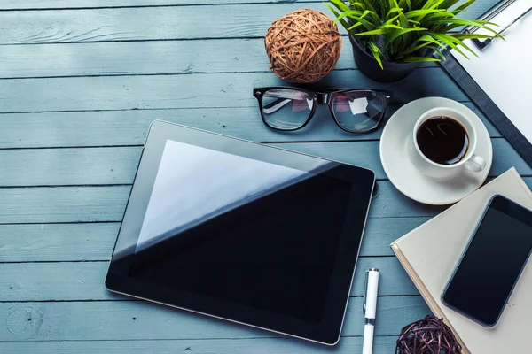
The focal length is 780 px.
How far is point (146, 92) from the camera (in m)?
0.852
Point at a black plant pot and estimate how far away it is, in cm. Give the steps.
Location: (376, 69)
Edge pixels: (353, 54), (406, 76)
Size in pixels = √((406 - 353)² + (76 - 54)²) = 57 px
Physical size ≈ 5.9 cm
Distance = focal length × physical size / size in pixels = 780 × 5.9 / 57 = 80.7 cm
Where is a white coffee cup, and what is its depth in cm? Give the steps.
Location: (459, 165)
Edge pixels: (436, 107), (455, 175)
Size in pixels = √((455 - 436)² + (175 - 107)²) = 71 px
Physical size ≈ 7.0 cm
Distance = focal length × physical size / size in pixels = 780 × 7.0 / 71 = 76.9 cm
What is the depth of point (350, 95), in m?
0.830
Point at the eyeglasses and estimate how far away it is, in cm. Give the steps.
Location: (308, 103)
Edge pixels: (260, 106), (386, 108)
Size in pixels = √((386 - 260)² + (108 - 106)²) = 126 px
Physical size ≈ 13.4 cm
Distance = focal length × physical size / size in pixels = 780 × 13.4 / 126 = 83.0 cm
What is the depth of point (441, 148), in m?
0.782
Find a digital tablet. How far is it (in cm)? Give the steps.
Location: (241, 233)
Edge pixels: (127, 206), (355, 257)
Size in pixels = √((355 - 127)² + (257 - 206)²) = 234 px
Physical size ≈ 24.2 cm
Distance = focal length × physical size / size in pixels = 780 × 24.2 / 234 = 80.7 cm
